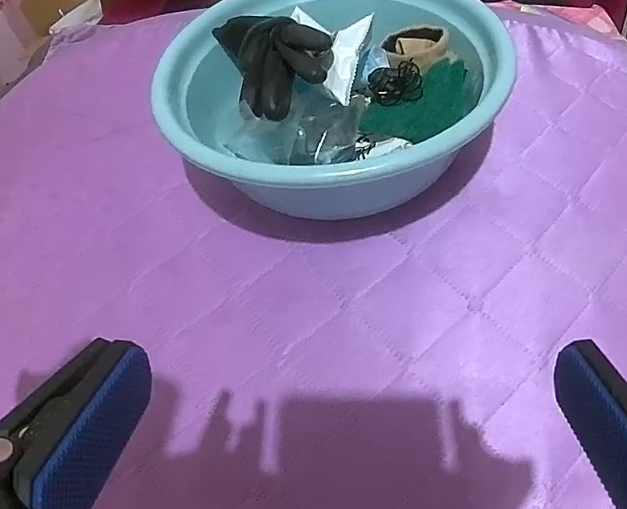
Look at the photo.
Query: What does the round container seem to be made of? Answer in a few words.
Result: Smooth, hard plastic
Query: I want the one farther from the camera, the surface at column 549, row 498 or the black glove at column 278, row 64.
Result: The farther one is the black glove at column 278, row 64.
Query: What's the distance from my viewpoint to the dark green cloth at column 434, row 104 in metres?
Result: Estimated at 0.327 m.
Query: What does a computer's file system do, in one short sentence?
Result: It organizes how files are stored and found on a drive.
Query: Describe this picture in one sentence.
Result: A light blue basin holding a black glove, plastic packets, a green cloth and other small items sits on a purple quilted cover, with two blue-padded gripper jaws at the lower edges.
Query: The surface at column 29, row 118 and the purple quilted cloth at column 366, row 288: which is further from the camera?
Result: The surface at column 29, row 118 is further.
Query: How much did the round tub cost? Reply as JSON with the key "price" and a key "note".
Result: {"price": null, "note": "The photo doesn't show what the tub cost."}
